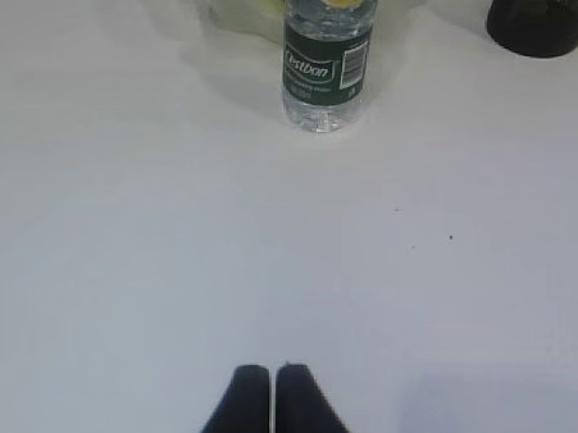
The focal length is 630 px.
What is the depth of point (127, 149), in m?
0.469
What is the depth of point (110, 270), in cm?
40.3
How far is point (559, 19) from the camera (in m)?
0.501
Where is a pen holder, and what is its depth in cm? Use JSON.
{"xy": [546, 5], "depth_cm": 49.5}
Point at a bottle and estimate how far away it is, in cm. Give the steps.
Location: (327, 55)
Edge pixels: (283, 40), (368, 47)
Size in pixels = sqrt((368 - 283)^2 + (47 - 40)^2) = 85 px
Actual size ≈ 5.7 cm
Depth = focal length * actual size / size in pixels = 630 * 5.7 / 85 = 42.2 cm
